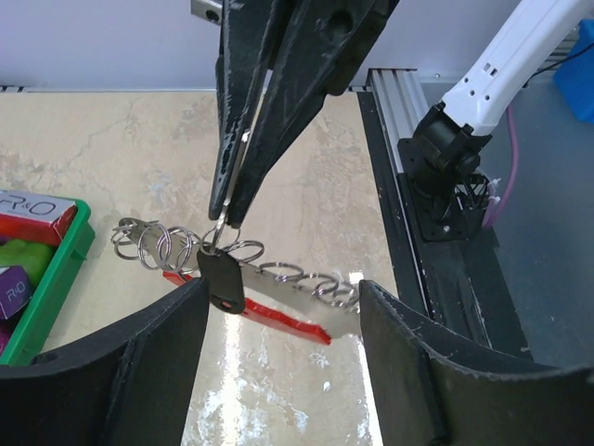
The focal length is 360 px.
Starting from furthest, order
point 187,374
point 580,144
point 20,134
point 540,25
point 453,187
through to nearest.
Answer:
point 580,144, point 20,134, point 453,187, point 540,25, point 187,374

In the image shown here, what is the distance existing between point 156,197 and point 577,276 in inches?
24.66

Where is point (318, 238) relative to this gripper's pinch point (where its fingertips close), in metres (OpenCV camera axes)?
(0.031, -0.006, 0.381)

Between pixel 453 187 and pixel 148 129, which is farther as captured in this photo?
pixel 148 129

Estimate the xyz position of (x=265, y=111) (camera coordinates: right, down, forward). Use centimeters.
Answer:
(-1.2, -3.8, 12.0)

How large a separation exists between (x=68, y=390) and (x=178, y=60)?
735 mm

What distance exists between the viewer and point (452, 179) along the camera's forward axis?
51.5 centimetres

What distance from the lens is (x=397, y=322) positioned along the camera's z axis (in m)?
0.095

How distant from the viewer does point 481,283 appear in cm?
49.5

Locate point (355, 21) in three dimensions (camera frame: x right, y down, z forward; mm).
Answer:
(16, -63, 110)

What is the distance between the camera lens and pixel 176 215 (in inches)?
21.15

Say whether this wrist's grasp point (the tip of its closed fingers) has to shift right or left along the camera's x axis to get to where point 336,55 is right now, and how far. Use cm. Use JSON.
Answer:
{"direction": "right", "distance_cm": 1.9}

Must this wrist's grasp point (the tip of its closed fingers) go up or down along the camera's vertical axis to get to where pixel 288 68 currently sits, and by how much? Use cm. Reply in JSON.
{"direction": "up", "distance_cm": 7.5}

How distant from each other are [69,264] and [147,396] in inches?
17.76

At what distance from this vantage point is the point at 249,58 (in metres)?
0.114

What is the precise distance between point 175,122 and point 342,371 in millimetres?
493

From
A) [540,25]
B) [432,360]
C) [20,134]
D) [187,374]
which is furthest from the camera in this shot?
[20,134]

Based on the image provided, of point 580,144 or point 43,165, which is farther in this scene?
point 580,144

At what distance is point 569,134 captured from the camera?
2.149 feet

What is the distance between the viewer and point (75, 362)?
0.218 ft

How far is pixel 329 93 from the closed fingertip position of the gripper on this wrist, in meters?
0.094

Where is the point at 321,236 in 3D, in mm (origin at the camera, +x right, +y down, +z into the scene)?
(27, 15, 531)

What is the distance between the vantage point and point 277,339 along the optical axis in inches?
17.74

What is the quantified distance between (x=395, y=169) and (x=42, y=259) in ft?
1.697

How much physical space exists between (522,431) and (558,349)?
517 mm

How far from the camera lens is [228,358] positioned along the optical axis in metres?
0.436

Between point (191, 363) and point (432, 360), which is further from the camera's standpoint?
point (191, 363)
